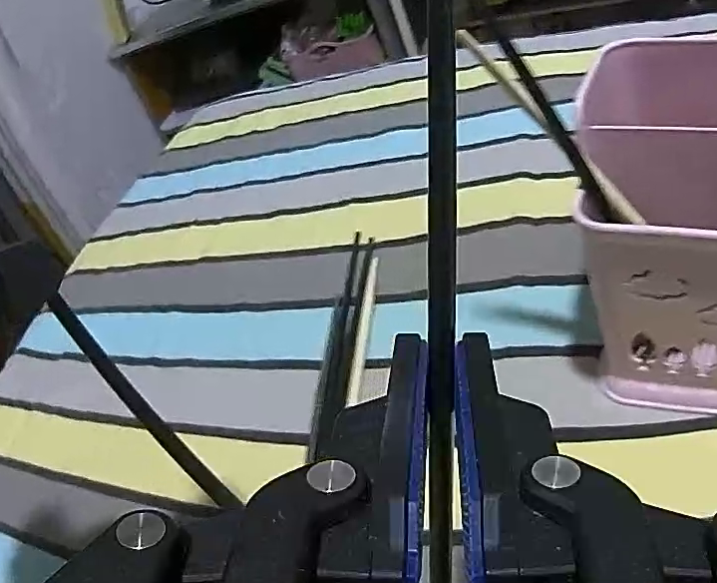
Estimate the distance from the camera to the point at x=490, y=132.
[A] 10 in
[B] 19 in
B
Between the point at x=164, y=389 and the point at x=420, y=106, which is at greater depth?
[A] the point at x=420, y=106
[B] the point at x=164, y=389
A
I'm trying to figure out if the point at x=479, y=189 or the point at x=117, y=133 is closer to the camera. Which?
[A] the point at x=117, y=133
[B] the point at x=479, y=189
B
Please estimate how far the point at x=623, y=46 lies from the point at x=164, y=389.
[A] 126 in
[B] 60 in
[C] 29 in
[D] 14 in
D
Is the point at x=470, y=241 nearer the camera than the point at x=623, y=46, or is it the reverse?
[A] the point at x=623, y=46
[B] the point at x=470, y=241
A
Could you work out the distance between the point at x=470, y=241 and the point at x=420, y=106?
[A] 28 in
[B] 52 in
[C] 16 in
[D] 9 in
D
